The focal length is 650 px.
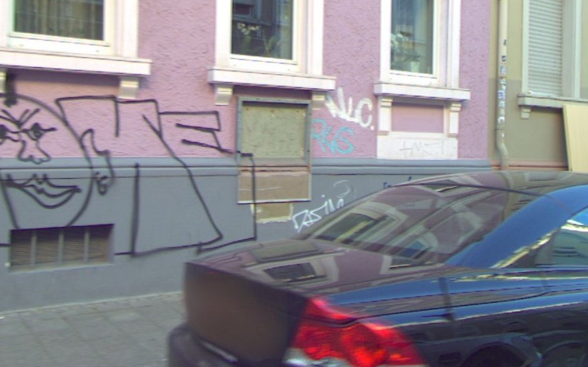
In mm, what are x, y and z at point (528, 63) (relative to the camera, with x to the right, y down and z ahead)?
(3243, -1615, 9305)

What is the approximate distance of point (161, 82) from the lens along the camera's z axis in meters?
5.91

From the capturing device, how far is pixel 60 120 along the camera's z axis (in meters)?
5.35

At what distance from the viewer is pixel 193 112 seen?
6.13 metres

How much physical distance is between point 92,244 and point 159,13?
209cm

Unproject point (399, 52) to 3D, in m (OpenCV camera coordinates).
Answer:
(1.35, -1.63, 8.49)

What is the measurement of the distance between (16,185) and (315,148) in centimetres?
309

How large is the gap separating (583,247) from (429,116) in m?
4.90

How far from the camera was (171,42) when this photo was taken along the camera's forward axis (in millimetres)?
5920

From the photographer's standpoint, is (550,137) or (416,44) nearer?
(416,44)

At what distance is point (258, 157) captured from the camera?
655cm

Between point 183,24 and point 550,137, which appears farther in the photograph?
point 550,137

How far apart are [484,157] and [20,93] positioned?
5.79m

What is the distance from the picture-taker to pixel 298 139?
6871mm

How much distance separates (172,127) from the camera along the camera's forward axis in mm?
6018

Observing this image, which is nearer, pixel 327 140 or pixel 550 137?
pixel 327 140

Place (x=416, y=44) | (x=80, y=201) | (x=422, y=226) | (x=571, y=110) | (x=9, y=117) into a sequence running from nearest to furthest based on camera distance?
1. (x=422, y=226)
2. (x=9, y=117)
3. (x=80, y=201)
4. (x=416, y=44)
5. (x=571, y=110)

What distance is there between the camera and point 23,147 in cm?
524

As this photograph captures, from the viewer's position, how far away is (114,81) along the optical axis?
5.63 m

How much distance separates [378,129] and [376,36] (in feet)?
3.28

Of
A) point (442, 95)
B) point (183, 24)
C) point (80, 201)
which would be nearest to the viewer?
point (80, 201)

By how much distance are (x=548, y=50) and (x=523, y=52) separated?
58 centimetres

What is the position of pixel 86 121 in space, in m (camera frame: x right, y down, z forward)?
(-1.78, -0.51, 5.50)
